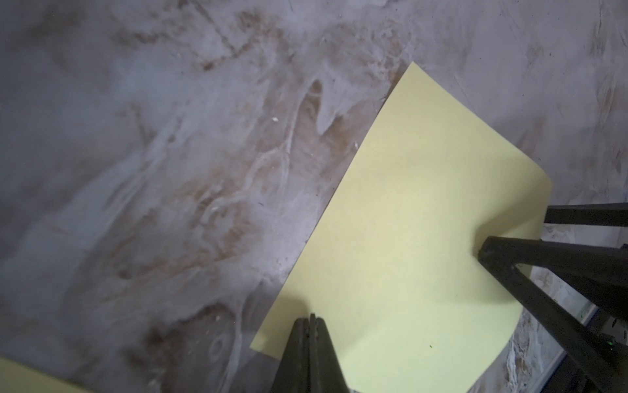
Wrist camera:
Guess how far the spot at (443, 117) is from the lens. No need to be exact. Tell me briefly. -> It's roughly 127 millimeters from the lens.
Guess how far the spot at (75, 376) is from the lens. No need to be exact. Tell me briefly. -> It's roughly 65 millimeters from the lens.
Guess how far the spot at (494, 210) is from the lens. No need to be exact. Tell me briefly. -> It's roughly 142 millimeters from the lens.
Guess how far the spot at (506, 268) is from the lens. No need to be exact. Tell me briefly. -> It's roughly 115 millimeters from the lens.
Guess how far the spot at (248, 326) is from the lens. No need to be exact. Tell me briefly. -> It's roughly 86 millimeters from the lens.
